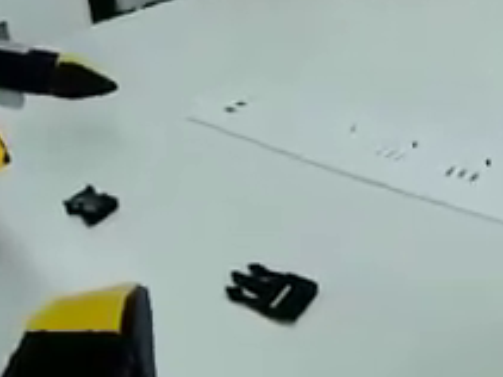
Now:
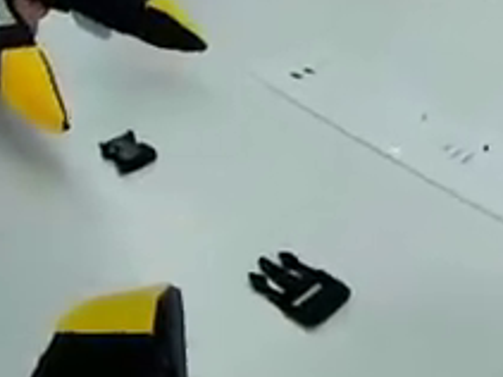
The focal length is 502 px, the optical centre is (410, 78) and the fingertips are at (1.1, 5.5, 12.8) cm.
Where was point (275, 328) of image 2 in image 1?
[253, 329]
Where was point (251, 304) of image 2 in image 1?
[229, 312]
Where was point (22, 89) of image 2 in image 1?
out of view
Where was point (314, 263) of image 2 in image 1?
[280, 268]
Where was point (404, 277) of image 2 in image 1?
[367, 270]
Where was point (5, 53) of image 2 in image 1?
out of view
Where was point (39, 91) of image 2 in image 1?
out of view
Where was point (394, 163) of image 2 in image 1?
[331, 171]
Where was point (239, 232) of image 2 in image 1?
[205, 254]
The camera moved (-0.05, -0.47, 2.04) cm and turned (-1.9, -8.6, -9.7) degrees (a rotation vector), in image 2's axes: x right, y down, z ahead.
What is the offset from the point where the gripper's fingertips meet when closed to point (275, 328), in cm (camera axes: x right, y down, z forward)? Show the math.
In image 1: (253, 329)
Lens distortion: large, but it mostly cancels out here
Corrected for the turn = (253, 329) rotated by (1.9, 8.6, 9.7) degrees = (298, 277)
Shift in y = 277 - 328 = -51 px
Pixels from centre = 277 - 78 = 199 px
Depth = (focal length · move down - pixels from centre · move ahead) / shift = (502 · (-0.47) - 199 · 2.04) / (-51) = (-235.94 - 405.96) / (-51) = -641.9 / (-51) = 12.6 cm
Right of the camera ≈ -3.8 cm
Down from the camera ≈ 7.1 cm
Offset = (right, down, depth) - fingertips = (-3.8, 7.1, 12.6) - (1.1, 5.5, 12.8) = (-4.9, 1.6, -0.2) cm
Would the fingertips close on that exact spot? maybe
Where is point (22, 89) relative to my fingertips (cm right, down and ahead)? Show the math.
In image 1: out of view, so can't triangulate
Depth by eye ≈ 17.9 cm
Right of the camera ≈ -17.7 cm
Down from the camera ≈ 0.5 cm
Offset = (right, down, depth) - fingertips = (-17.7, 0.5, 17.9) - (1.1, 5.5, 12.8) = (-18.8, -5.0, 5.1) cm
Would the fingertips close on that exact spot? no
